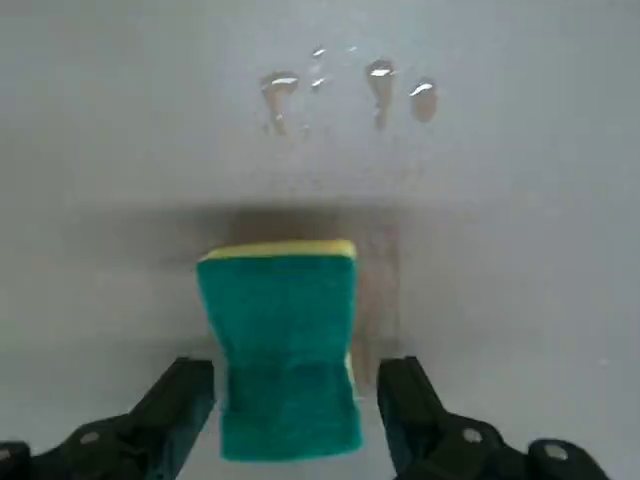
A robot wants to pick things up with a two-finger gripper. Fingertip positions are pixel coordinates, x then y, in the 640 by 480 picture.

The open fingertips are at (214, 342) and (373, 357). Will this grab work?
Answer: Yes

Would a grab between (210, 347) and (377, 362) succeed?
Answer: Yes

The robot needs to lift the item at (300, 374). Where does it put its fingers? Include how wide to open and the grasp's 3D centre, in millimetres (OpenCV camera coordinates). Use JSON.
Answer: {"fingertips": [[209, 340], [371, 333]], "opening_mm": 81, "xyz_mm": [-16, 46, 193]}

